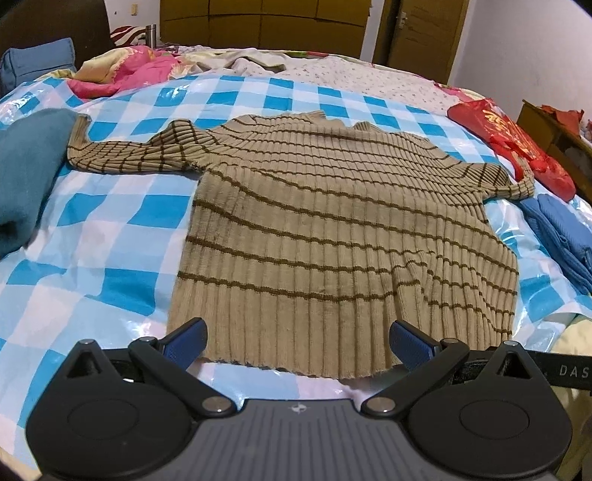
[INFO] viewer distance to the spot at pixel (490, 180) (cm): 38
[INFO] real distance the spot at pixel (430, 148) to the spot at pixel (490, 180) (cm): 13
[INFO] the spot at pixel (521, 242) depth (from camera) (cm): 31
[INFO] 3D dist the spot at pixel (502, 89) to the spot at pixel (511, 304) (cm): 257
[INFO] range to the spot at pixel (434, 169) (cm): 39
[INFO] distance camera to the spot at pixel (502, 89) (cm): 168
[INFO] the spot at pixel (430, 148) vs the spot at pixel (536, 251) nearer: spot at pixel (536, 251)
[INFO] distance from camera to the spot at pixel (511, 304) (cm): 22
